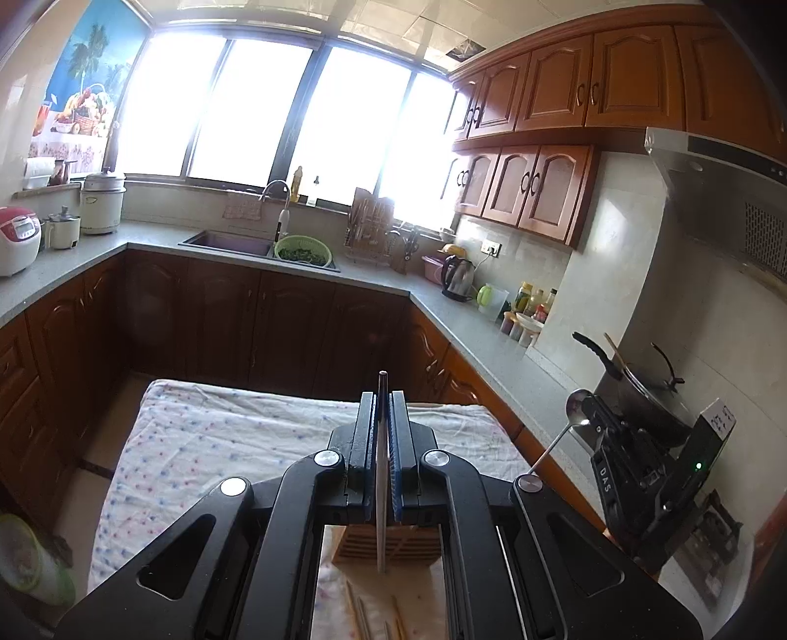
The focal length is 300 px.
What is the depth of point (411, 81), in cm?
163.9
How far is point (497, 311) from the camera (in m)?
1.418
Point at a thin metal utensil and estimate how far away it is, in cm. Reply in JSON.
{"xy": [575, 414], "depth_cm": 24.2}
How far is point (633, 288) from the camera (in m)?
0.690
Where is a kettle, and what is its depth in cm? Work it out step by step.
Position in the image: (457, 272)
Endpoints: (441, 276), (473, 280)
Span in the image = √((473 − 441)² + (280 − 276)²) = 32 px
Physical span ≈ 17.5 cm
Depth = focal length × physical span / span in the image = 300 × 17.5 / 32 = 164.1 cm
